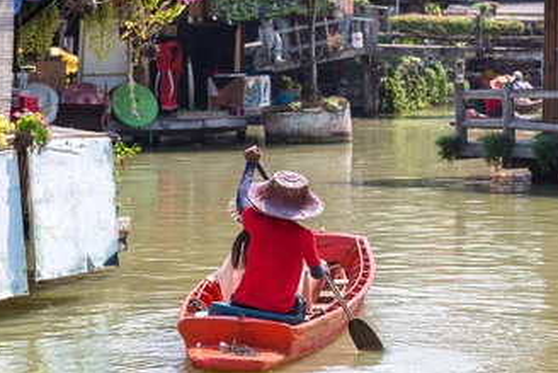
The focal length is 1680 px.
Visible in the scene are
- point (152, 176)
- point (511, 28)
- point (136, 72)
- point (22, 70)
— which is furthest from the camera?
point (511, 28)

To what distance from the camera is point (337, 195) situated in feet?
68.1

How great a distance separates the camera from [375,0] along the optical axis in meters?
43.9

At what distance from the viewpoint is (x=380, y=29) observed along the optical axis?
40.1 metres

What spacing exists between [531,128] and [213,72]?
31.9 ft

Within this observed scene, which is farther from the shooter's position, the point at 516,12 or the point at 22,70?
the point at 516,12

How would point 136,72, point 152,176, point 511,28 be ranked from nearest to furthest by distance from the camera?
1. point 152,176
2. point 136,72
3. point 511,28

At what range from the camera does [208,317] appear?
10496 millimetres

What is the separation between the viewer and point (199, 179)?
22.9 meters

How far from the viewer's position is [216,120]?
28813 mm

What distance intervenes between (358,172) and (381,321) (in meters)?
11.4

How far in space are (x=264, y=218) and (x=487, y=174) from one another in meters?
12.9

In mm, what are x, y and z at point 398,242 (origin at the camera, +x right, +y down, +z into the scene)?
(1183, 554, 16564)

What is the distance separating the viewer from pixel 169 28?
2887 centimetres

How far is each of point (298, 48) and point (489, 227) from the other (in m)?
16.0

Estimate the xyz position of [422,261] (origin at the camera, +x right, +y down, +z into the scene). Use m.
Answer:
(1.31, 0.68, 15.35)

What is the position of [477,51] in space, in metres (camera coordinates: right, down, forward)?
(4.77, -3.23, 40.21)

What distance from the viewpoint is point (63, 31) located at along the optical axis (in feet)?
84.1

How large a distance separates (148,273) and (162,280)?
1.32ft

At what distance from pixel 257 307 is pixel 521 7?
41708 mm

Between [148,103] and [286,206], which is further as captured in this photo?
[148,103]

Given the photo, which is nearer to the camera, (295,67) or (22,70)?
(22,70)

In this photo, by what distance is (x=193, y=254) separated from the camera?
52.2 feet
